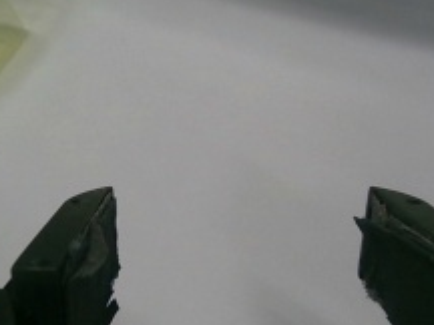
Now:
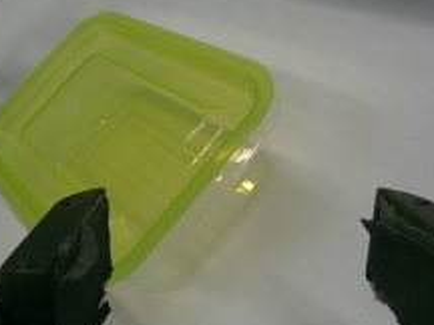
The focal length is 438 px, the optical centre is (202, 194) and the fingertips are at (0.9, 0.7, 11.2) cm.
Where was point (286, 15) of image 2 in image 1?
[254, 24]
